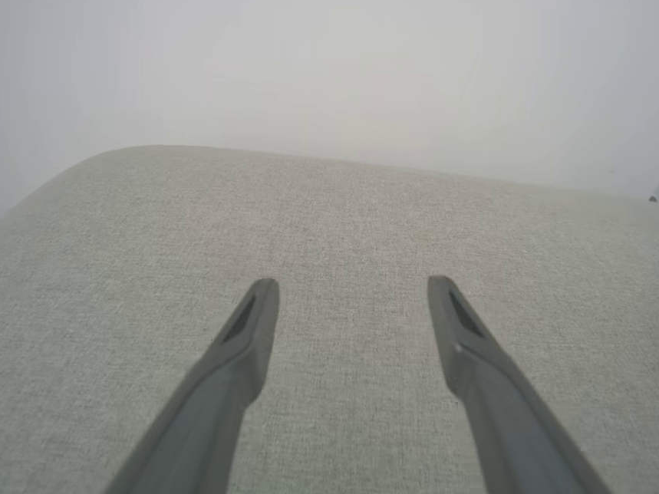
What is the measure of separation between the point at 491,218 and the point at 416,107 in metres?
0.35

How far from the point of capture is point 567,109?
58.3cm

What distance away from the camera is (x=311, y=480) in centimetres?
17.2

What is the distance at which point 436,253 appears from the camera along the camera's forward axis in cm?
28.7

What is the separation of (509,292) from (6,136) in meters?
0.95

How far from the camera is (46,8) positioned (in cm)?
59.3

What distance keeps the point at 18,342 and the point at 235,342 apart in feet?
0.71

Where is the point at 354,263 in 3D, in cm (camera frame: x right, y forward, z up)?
(1.9, 27.6, -1.2)

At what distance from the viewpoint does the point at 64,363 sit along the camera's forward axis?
212 mm

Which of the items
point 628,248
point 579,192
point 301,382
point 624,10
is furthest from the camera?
point 624,10

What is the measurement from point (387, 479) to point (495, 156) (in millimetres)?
613

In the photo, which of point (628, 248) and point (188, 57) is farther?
point (188, 57)

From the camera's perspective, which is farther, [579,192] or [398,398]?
[579,192]

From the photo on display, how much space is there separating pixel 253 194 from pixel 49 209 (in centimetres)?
17.9

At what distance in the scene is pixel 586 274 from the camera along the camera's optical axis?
27.4 cm

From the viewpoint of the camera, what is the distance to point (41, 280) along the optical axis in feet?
0.87

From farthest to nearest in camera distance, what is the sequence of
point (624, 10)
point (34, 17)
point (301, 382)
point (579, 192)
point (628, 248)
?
point (34, 17), point (624, 10), point (579, 192), point (628, 248), point (301, 382)

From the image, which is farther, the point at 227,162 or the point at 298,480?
the point at 227,162

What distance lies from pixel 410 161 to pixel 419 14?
0.24 metres

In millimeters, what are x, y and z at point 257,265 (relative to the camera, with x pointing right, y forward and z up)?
(-51, 272, -13)

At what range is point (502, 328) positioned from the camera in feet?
0.76

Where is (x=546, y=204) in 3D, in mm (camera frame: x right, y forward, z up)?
(223, 366, 44)

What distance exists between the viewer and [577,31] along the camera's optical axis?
512 mm
